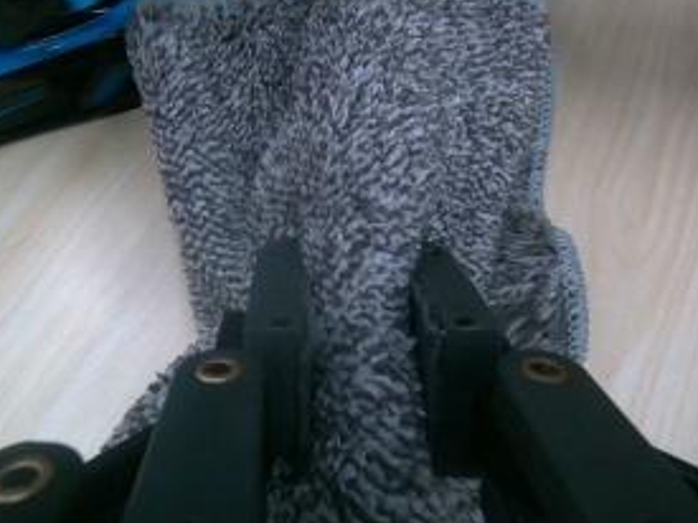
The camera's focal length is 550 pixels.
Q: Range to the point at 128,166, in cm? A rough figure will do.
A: 15
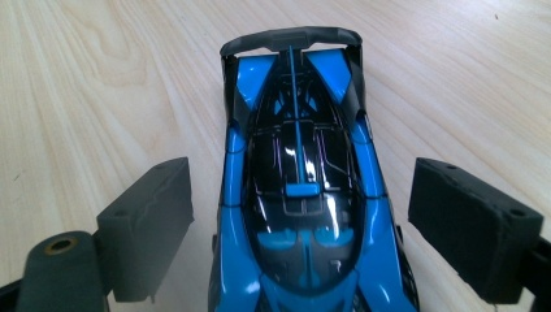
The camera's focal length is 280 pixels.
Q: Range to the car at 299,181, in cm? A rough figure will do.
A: 10
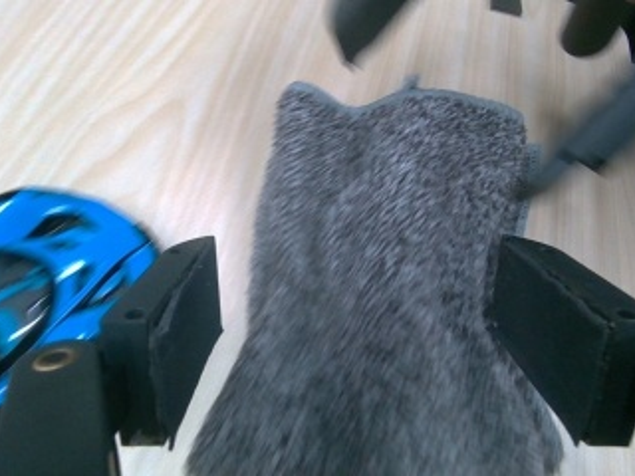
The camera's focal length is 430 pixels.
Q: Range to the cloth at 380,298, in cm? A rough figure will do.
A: 17
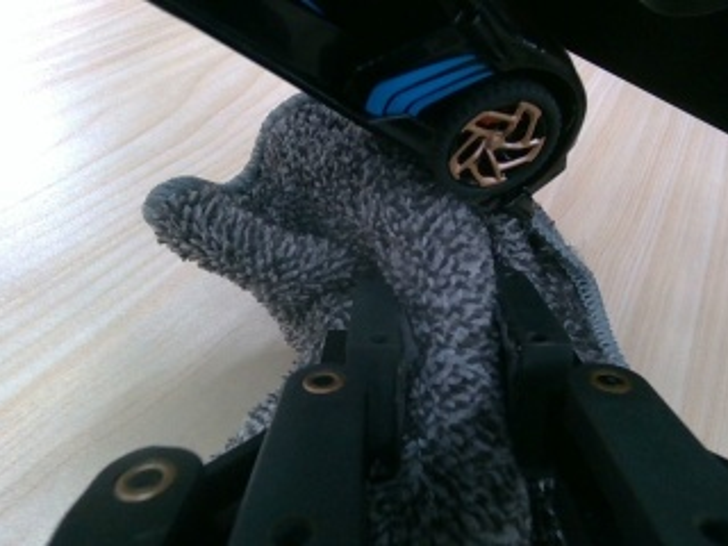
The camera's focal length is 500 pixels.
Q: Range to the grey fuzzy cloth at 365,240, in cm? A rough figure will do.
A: 10
